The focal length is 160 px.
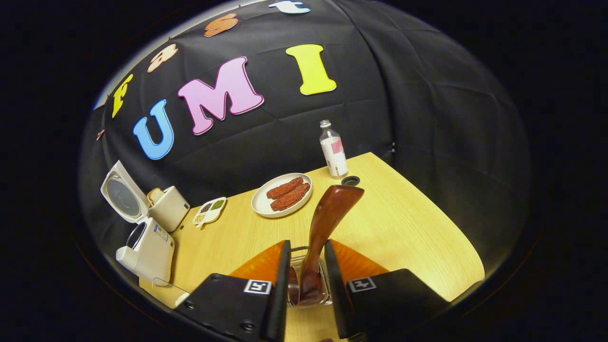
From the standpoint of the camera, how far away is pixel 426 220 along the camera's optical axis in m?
0.212

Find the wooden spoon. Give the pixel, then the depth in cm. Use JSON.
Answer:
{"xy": [327, 218], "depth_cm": 11.1}

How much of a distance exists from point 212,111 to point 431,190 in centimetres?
113.2

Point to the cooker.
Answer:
(147, 249)

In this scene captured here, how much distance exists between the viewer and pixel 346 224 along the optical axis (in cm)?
29.0

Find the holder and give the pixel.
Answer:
(295, 249)

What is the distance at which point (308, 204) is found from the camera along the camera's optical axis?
398 millimetres

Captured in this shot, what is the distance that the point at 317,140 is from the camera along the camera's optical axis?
658 mm

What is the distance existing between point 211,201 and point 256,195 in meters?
0.285

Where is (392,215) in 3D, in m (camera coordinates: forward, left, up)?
(0.262, -0.179, -0.095)

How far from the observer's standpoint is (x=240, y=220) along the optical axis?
427mm

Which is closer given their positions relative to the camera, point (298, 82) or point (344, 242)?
point (344, 242)

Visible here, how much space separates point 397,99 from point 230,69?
788 millimetres

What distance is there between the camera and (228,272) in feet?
0.802

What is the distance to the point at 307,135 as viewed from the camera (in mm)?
638

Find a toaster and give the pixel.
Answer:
(171, 208)

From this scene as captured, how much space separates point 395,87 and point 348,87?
0.818 ft

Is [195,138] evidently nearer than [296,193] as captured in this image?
No

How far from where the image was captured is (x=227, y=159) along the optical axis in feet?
2.066

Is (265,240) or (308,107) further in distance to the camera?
(308,107)

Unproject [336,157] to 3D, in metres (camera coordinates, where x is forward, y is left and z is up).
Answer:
(0.416, -0.088, 0.053)
